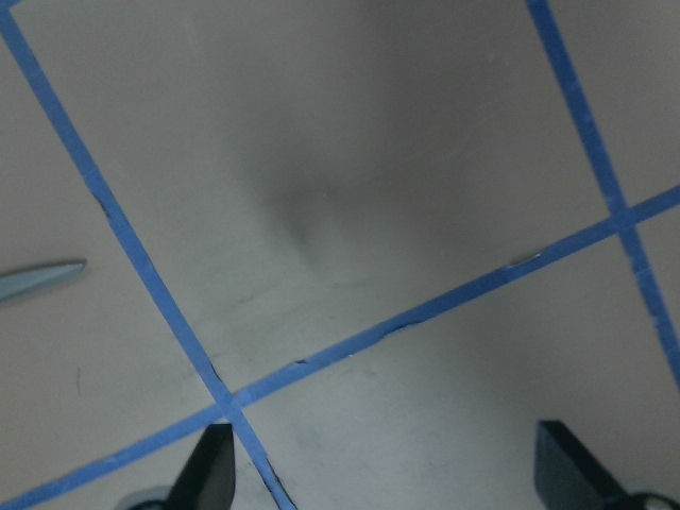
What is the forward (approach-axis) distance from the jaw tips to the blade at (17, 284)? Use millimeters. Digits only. 94
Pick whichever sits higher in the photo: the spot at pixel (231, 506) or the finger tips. the finger tips
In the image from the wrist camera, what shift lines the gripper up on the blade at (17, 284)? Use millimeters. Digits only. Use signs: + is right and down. (-179, -34)
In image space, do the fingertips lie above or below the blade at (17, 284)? below
